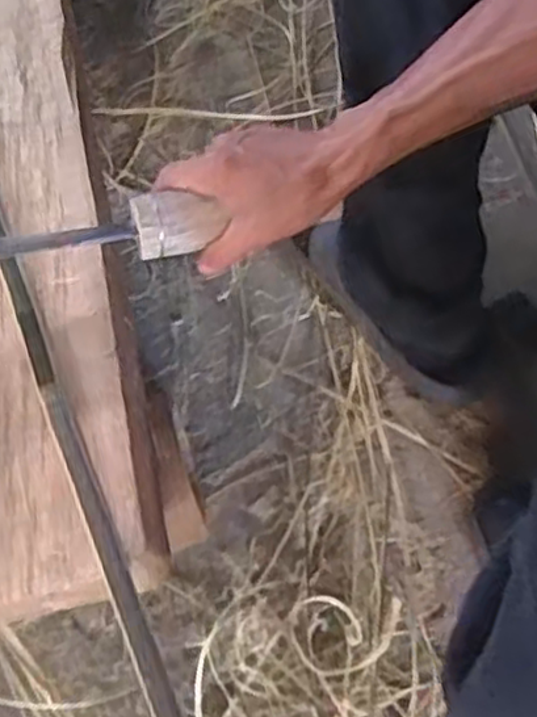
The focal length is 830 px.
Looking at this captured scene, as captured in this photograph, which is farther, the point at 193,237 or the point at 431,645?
the point at 431,645

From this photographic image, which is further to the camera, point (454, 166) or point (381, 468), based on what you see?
point (381, 468)

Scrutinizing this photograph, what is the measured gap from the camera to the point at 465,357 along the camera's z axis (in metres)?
0.59

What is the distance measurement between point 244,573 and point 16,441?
0.639 feet

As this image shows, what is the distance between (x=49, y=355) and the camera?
49.0 centimetres

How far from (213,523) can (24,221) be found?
0.798 feet

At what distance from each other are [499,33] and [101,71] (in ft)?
1.41

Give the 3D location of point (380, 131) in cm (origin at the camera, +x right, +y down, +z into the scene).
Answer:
(6.1, -12.2, 43.3)

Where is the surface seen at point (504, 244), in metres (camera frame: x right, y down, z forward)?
(0.189, -0.094, 0.665)

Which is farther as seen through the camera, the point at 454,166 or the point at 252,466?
the point at 252,466

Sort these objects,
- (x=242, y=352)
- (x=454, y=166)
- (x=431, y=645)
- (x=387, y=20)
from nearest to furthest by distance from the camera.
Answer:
(x=387, y=20) < (x=454, y=166) < (x=431, y=645) < (x=242, y=352)

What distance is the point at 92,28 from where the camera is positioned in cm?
72.0

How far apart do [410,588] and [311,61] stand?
1.418 ft

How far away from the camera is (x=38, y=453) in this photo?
480mm

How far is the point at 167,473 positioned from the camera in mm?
533

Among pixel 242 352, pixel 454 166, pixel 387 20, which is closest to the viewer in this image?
pixel 387 20

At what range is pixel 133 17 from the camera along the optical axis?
0.72 meters

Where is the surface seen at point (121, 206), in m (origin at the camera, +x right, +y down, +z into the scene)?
(-0.121, -0.126, 0.668)

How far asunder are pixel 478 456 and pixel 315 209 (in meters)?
0.24

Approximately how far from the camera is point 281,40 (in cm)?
71.7

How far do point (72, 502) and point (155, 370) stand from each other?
18.3 cm

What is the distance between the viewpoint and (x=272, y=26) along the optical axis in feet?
2.36

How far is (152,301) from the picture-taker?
652 millimetres
